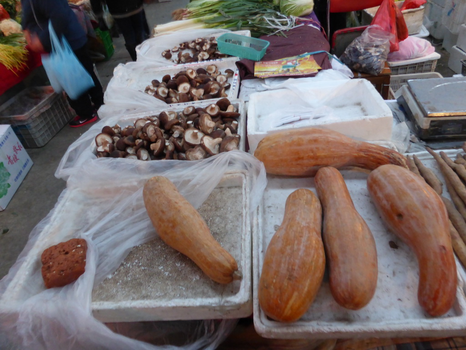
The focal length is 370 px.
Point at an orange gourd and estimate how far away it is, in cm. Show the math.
Location: (419, 232)
Endpoints: (388, 164), (451, 306)
Apparent span = sqrt((451 - 388)**2 + (306 - 164)**2) = 155 px
True span ~ 33.7 cm
Depth = focal length * true span / apparent span = 370 * 33.7 / 155 = 80.4 cm
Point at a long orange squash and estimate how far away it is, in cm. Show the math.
Location: (319, 152)
Endpoints: (255, 150), (405, 158)
Apparent span = sqrt((405 - 255)**2 + (158 - 150)**2) = 150 px
True span ~ 40.9 cm
Depth = focal length * true span / apparent span = 370 * 40.9 / 150 = 100.9 cm
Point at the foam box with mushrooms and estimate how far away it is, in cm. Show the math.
Location: (176, 132)
Endpoints: (91, 145), (245, 122)
Apparent span = sqrt((245 - 91)**2 + (145 - 122)**2) = 156 px
True span ~ 54.0 cm
Depth = focal length * true span / apparent span = 370 * 54.0 / 156 = 128.1 cm
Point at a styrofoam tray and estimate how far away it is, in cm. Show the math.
Location: (178, 275)
Endpoints: (103, 321), (250, 224)
Apparent span = sqrt((250 - 103)**2 + (321 - 224)**2) = 176 px
True span ~ 42.1 cm
Depth = focal length * true span / apparent span = 370 * 42.1 / 176 = 88.5 cm
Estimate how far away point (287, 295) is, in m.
0.730
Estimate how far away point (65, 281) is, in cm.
86.3
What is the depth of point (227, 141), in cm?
117.2
